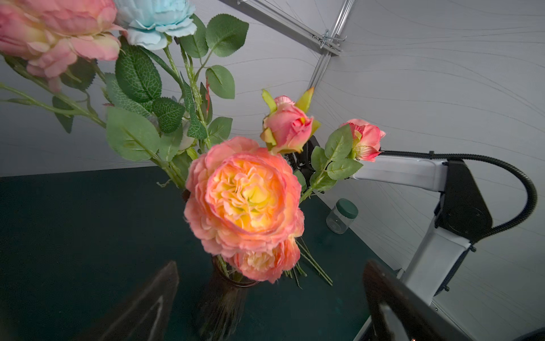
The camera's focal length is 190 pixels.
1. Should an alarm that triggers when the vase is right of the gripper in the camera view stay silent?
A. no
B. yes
B
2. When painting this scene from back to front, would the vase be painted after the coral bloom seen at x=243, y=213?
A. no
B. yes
A
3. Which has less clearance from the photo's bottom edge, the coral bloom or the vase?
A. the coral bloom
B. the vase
B
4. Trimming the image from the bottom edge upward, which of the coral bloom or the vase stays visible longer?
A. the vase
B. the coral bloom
B
